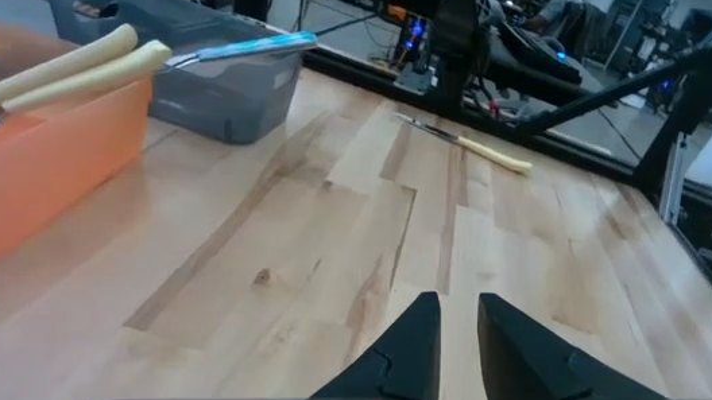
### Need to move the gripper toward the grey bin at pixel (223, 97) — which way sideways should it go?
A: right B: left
B: left

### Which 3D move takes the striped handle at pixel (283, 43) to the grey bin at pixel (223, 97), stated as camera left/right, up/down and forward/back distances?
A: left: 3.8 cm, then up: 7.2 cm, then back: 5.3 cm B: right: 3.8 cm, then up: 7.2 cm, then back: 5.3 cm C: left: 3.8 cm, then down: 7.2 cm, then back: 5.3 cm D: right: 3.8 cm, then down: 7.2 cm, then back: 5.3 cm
C: left: 3.8 cm, then down: 7.2 cm, then back: 5.3 cm

